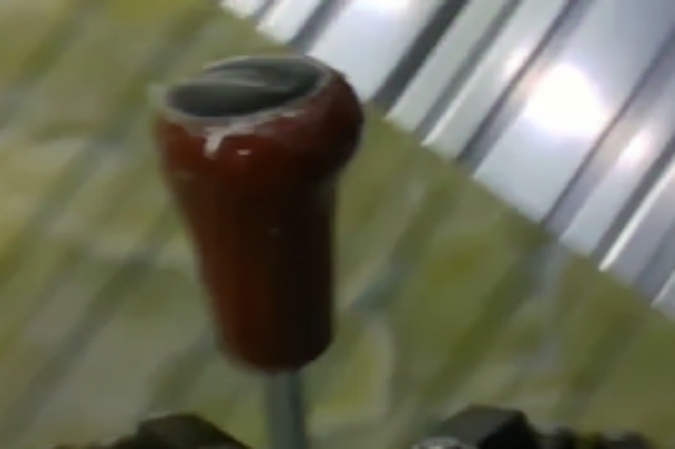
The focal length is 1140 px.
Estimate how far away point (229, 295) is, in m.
0.251
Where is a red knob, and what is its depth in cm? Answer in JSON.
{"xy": [257, 128], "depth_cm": 22.6}
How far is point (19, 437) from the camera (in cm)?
41.9
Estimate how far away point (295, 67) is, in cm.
24.2
